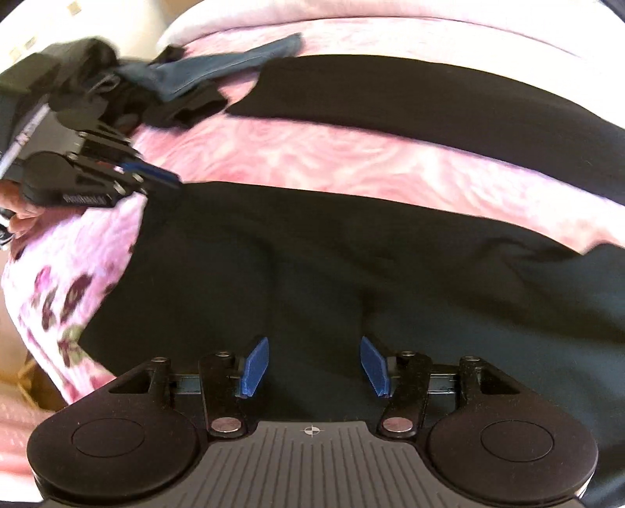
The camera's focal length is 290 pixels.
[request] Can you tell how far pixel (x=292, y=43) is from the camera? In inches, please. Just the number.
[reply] 14.1
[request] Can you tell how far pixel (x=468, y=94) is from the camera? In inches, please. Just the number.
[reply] 9.2
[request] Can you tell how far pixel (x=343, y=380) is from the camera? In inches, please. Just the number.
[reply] 5.7
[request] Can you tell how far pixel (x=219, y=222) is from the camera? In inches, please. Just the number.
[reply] 9.0
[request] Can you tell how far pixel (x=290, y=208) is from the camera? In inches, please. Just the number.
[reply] 8.6
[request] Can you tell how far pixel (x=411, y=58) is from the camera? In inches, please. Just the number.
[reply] 11.7
